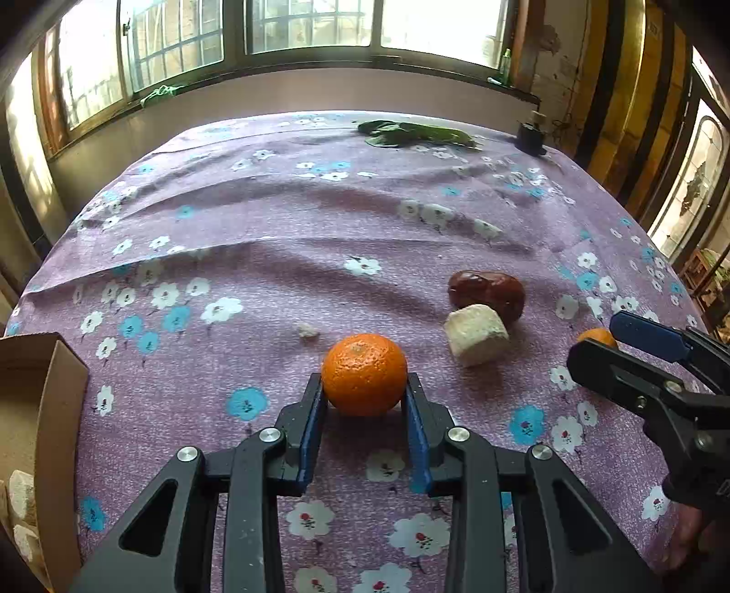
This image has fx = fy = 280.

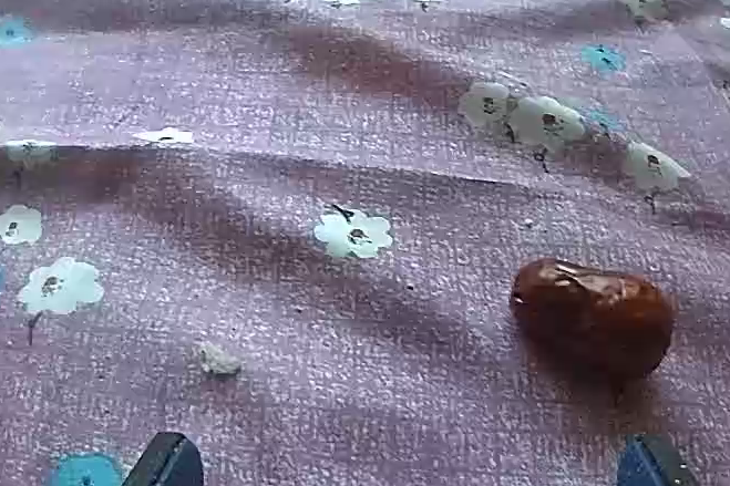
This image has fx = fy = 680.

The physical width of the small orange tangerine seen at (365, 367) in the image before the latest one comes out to 3 centimetres.
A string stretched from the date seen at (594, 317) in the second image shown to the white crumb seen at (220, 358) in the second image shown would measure 10 centimetres.
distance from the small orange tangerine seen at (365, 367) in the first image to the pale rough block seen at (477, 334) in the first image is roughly 6 centimetres
